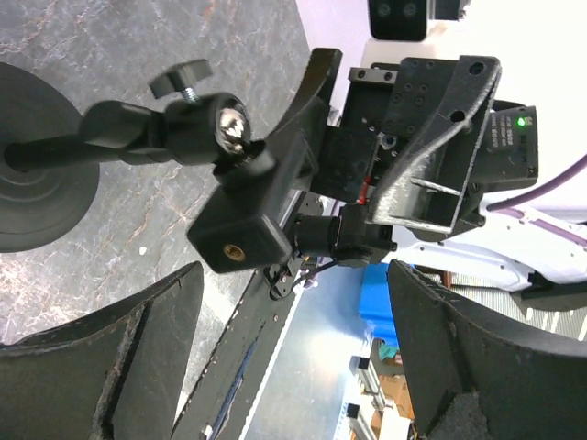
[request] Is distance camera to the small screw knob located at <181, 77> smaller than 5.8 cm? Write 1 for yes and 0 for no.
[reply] 0
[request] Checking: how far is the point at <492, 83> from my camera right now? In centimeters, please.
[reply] Estimated at 19.1 cm.
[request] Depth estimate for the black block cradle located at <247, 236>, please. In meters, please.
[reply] 0.129 m or so.
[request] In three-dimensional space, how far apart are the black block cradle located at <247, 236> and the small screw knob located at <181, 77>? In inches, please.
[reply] It comes to 2.4 in.
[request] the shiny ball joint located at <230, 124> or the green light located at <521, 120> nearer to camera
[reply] The closer one is the shiny ball joint.
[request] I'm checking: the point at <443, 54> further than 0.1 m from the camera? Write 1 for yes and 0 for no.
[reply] 1
